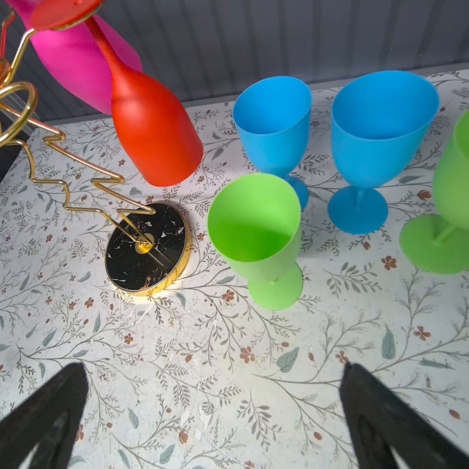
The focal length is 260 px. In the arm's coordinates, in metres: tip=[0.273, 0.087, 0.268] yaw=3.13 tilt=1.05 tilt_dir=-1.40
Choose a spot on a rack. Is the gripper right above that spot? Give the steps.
Rack: pixel (147, 247)
Spot straight below the gripper: (278, 394)
Error right in the picture ≈ -0.184 m
Error up in the picture ≈ 0.197 m
Picture right, in the arm's axes = (cos(yaw), sin(yaw)) = (cos(3.13), sin(3.13)) = (-1.000, 0.012)
Picture up, in the arm's axes = (-sin(yaw), cos(yaw)) = (-0.012, -1.000)
Move = error right × picture right + error up × picture up = -0.184 × (-1.000, 0.012) + 0.197 × (-0.012, -1.000) = (0.182, -0.199) m
New position = tip + move = (0.273, 0.087) + (0.182, -0.199) = (0.455, -0.112) m
Distance to move = √(0.182² + (-0.199)²) = 0.270 m
Lined up (within 0.02 m)? 0.270 ≥ 0.02, so no
